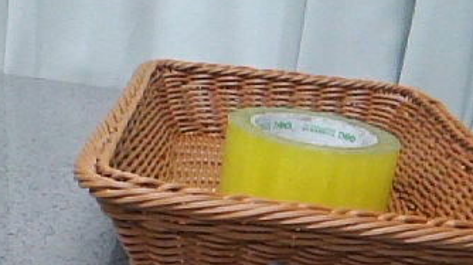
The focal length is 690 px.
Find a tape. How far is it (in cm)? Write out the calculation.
Location: (285, 155)
Edges: (225, 146), (395, 168)
Size in the image = √((395 - 225)² + (168 - 146)²) = 171 px
Real size ≈ 10.4 cm
Distance = focal length · real size / size in the image = 690 · 10.4 / 171 = 42.0 cm
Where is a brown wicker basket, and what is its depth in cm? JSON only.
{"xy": [470, 230], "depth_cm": 29.4}
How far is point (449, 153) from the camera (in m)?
0.48
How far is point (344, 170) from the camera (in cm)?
39.5
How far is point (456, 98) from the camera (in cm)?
78.3
